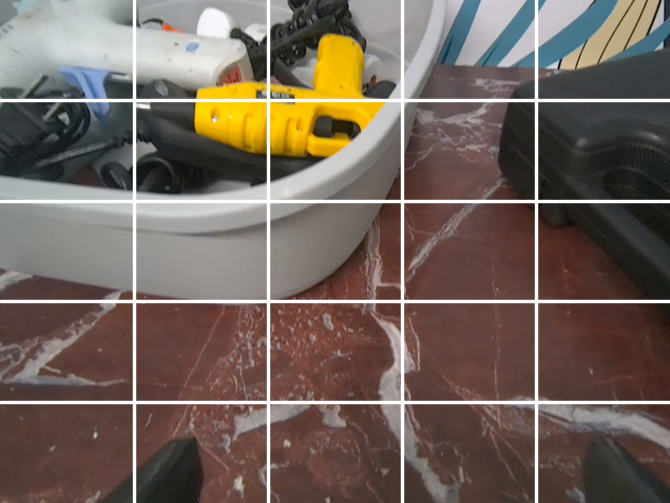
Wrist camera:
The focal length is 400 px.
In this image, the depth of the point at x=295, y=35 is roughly twenty-seven centimetres.
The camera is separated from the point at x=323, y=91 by twenty-three centimetres.
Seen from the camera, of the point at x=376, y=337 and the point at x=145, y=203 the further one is the point at x=376, y=337.
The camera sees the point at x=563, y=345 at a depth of nineteen centimetres.
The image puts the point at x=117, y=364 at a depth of twenty-two centimetres.
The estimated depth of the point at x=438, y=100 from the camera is thirty-five centimetres.
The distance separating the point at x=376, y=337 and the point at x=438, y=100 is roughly twenty-three centimetres.
